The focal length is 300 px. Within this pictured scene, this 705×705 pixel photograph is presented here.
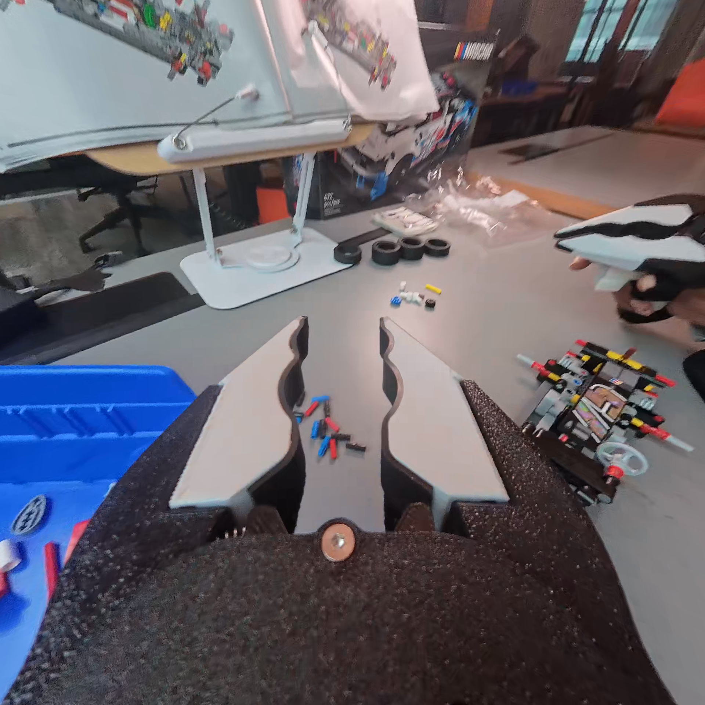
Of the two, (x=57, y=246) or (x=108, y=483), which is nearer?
(x=108, y=483)

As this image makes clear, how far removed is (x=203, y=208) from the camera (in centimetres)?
35.0

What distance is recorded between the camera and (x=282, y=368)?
10.1 centimetres

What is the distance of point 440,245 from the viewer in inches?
19.29

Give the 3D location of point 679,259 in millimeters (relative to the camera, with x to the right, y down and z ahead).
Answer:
(264, -75, 239)

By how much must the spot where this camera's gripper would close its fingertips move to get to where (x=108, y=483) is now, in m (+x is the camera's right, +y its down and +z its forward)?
(-0.173, 0.107, 0.057)

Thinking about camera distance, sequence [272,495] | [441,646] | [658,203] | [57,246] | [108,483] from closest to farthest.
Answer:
[441,646]
[272,495]
[108,483]
[658,203]
[57,246]

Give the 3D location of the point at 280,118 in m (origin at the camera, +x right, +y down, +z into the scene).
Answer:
(-0.074, -0.239, 0.302)

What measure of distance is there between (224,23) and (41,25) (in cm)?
13.1

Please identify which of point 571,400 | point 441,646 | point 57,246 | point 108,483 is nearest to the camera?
point 441,646

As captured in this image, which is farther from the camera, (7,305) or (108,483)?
(7,305)

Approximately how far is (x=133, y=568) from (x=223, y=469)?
0.021m

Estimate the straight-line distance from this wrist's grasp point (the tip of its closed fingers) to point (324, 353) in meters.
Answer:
0.163

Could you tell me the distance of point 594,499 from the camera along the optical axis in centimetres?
16.2

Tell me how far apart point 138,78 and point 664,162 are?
128.7 centimetres

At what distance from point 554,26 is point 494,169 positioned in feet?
14.719

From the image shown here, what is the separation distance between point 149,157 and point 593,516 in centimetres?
45.1

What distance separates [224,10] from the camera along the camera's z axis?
0.256m

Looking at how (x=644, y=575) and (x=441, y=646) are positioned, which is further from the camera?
(x=644, y=575)

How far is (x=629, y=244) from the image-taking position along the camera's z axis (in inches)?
9.92

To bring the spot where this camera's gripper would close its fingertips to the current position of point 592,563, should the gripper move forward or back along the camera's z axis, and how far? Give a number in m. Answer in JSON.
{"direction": "back", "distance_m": 0.100}

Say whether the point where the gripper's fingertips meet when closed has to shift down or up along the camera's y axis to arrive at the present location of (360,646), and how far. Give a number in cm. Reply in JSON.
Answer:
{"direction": "down", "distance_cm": 5.5}

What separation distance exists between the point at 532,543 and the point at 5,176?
1.795m

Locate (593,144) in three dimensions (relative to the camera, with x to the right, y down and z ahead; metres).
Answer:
(0.825, -0.711, 1.012)

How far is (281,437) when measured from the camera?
0.076 metres

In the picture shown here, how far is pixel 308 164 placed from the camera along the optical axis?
0.394m

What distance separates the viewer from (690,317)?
292 mm
